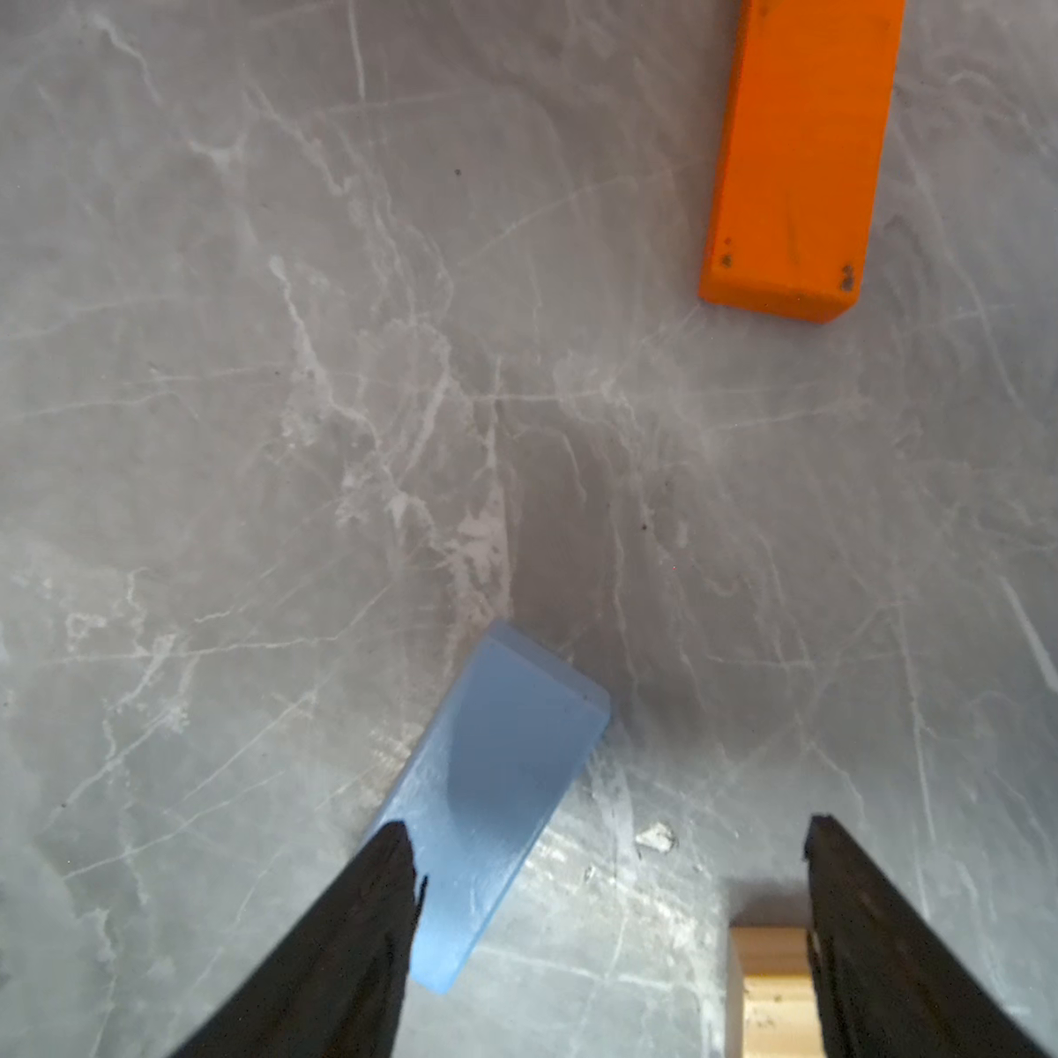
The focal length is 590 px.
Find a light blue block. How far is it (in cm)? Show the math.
Position in the image: (510, 740)
Edges: (404, 768), (533, 845)
Size in pixels = √((533 − 404)² + (845 − 768)²) = 150 px
True size ≈ 2.8 cm
Distance from the camera = focal length × true size / size in pixels = 590 × 2.8 / 150 = 11.0 cm
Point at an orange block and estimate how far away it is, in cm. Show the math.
Position in the image: (815, 49)
Edges: (723, 141), (878, 164)
Size in pixels = √((878 − 723)² + (164 − 141)²) = 157 px
True size ≈ 2.9 cm
Distance from the camera = focal length × true size / size in pixels = 590 × 2.9 / 157 = 10.9 cm
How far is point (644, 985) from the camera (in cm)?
12.9
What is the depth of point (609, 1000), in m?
0.13
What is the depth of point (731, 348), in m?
0.12
